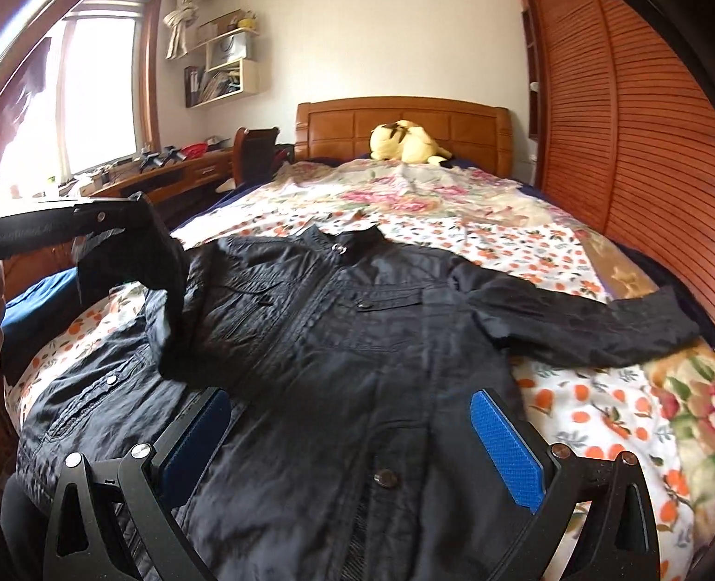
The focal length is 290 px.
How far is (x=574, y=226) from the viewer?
603mm

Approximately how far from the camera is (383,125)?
1466 millimetres

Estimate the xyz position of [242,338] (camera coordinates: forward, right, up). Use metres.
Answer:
(0.326, -0.141, -0.058)

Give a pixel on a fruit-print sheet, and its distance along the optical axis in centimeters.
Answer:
[584, 409], 20.2 centimeters

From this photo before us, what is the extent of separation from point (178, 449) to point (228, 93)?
2270mm

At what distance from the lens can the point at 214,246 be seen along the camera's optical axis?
0.50 meters

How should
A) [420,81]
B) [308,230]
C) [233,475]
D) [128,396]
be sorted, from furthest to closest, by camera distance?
[420,81] > [308,230] > [128,396] > [233,475]

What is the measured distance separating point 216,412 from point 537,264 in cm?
59.9

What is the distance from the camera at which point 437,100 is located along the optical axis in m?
1.49

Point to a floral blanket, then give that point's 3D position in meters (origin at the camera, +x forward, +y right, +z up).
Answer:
(422, 196), at (1.008, 0.243, 0.351)

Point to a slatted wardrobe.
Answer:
[631,155]

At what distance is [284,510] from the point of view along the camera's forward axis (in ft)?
0.45

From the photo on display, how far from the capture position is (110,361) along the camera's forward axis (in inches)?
10.17

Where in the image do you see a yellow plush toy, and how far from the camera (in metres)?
(406, 143), 1.455 metres

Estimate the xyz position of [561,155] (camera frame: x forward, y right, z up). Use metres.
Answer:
(1.000, 0.979, 0.668)

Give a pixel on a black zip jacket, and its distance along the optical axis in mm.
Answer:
(353,345), 311 mm

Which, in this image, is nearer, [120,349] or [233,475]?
[233,475]

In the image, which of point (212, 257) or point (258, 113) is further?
point (258, 113)

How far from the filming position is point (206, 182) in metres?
1.50

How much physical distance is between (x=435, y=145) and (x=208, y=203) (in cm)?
135.4

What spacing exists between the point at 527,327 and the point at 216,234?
75.5 centimetres

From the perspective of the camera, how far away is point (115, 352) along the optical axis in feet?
0.89

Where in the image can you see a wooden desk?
(168, 178)
